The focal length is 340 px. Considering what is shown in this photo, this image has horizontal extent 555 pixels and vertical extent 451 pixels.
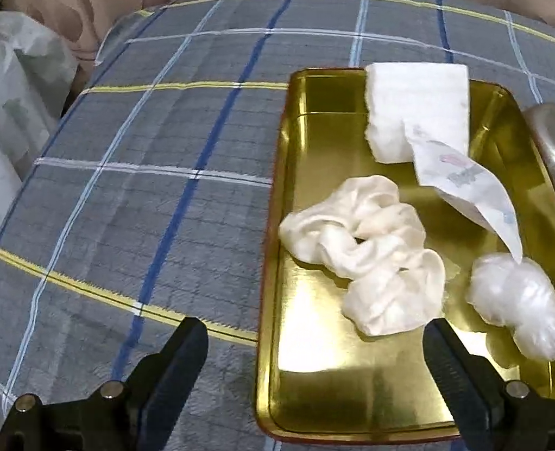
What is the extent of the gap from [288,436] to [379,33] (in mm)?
384

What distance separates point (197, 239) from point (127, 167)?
0.106m

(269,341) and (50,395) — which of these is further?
(50,395)

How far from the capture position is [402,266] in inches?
6.60

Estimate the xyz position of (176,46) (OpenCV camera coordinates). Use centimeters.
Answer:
(-13.2, -22.2, 36.0)

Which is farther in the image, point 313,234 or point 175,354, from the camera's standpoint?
point 313,234

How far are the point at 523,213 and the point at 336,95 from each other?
167mm

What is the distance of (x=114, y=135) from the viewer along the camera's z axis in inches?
11.51

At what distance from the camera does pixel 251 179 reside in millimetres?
243

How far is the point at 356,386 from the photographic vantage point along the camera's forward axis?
0.166 metres

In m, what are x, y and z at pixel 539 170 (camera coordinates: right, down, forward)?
(0.171, -0.038, 0.167)

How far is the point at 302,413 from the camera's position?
16.2cm

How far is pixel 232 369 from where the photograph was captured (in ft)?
0.590

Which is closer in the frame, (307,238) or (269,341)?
(269,341)

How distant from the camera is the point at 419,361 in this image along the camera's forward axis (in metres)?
0.167

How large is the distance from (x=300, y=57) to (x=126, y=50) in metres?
0.254

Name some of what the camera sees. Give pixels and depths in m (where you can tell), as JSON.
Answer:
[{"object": "gold tray", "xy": [320, 375], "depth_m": 0.171}, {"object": "crumpled clear bag", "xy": [521, 304]}, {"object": "cream scrunchie", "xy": [369, 250], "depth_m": 0.169}, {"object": "printed tissue pack", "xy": [467, 185]}]

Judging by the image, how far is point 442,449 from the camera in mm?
139
